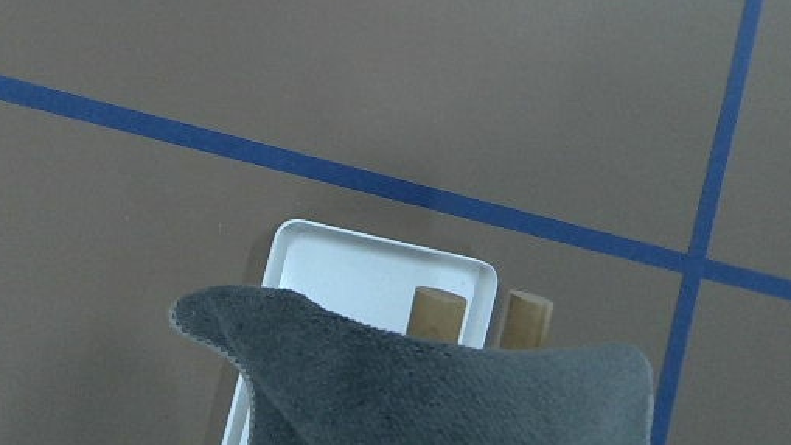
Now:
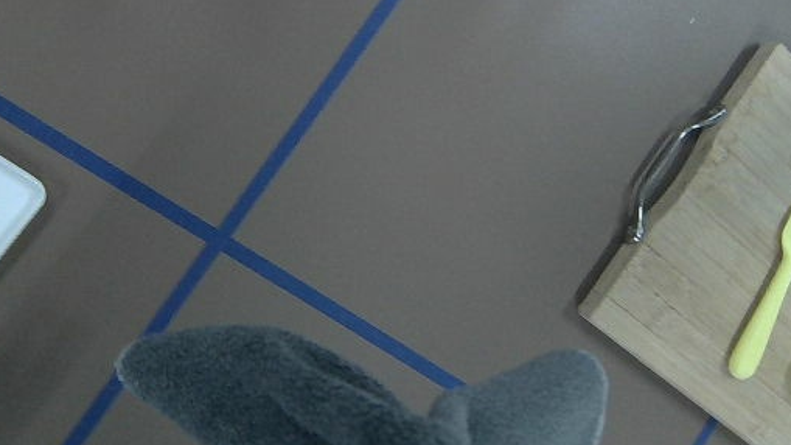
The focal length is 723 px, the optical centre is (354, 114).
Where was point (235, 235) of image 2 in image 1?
[709, 254]
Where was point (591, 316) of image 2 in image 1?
out of view
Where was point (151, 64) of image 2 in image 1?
[557, 92]
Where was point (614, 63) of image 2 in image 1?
out of view
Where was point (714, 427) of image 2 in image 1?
out of view
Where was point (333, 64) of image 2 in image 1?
[738, 21]
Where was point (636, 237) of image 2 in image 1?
out of view
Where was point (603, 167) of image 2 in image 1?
out of view
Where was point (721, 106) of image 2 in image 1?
out of view
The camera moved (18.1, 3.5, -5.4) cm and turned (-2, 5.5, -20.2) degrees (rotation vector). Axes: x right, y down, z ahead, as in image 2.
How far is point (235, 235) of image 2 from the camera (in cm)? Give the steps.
In image 1: (709, 254)
Lens distortion: small
Without the rotation = (709, 254) rotated by (2, -5.5, 20.2) degrees = (564, 321)
Disparity in x = 564 - 235 = 329 px
Pixels from centre = 564 - 354 = 210 px
Depth = (focal length · move right - pixels from centre · move ahead) / disparity = (723 · 18.1 - 210 · (-5.4)) / 329 = (13086.3 - (-1134)) / 329 = 14220.3 / 329 = 43.2 cm
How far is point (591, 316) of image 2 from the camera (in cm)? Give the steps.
In image 1: out of view, so can't triangulate
Estimated depth ≈ 49.0 cm
